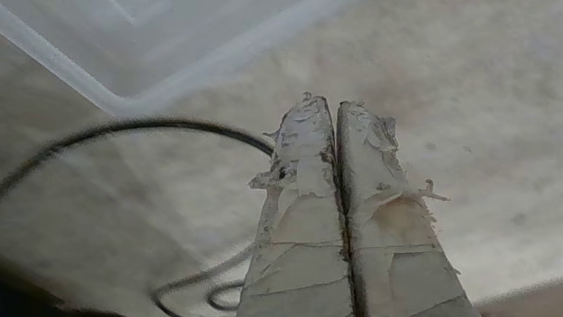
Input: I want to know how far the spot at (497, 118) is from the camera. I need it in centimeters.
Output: Maybe 42.1 cm.
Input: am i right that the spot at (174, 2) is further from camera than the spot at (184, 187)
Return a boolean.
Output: false
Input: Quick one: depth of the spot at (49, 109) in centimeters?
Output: That's 32.9 cm.
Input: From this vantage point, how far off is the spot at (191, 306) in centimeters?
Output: Around 66.1 cm.
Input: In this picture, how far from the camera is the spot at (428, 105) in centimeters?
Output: Its depth is about 39.4 cm.
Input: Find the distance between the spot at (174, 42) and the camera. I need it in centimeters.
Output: About 30.4 cm.
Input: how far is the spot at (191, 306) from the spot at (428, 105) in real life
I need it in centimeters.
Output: Just about 44.0 cm.
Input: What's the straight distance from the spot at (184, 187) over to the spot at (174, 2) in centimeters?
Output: I get 19.2 cm.
